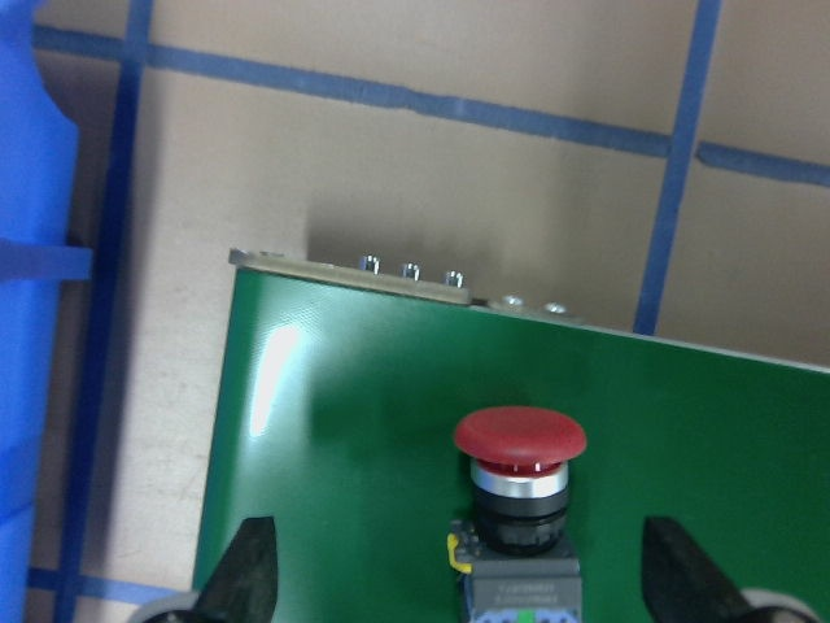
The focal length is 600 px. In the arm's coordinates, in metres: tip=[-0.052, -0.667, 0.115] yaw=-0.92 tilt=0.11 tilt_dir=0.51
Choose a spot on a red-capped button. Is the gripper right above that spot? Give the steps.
Red-capped button: at (519, 448)
Spot straight below the gripper: (454, 481)
Gap right in the image ≈ 0.020 m
Gap up in the image ≈ 0.014 m
Image right, in the arm's axes = (cos(yaw), sin(yaw)) = (cos(-0.92), sin(-0.92)) = (0.606, -0.796)
Image up, in the arm's axes = (-sin(yaw), cos(yaw)) = (0.796, 0.606)
Move = gap right × image right + gap up × image up = 0.020 × (0.606, -0.796) + 0.014 × (0.796, 0.606) = (0.023, -0.007) m
New position = tip + move = (-0.052, -0.667) + (0.023, -0.007) = (-0.029, -0.674) m
Distance to move = √(0.023² + (-0.007)²) = 0.024 m
Lined up (within 0.02 m)? 0.024 ≥ 0.02, so no
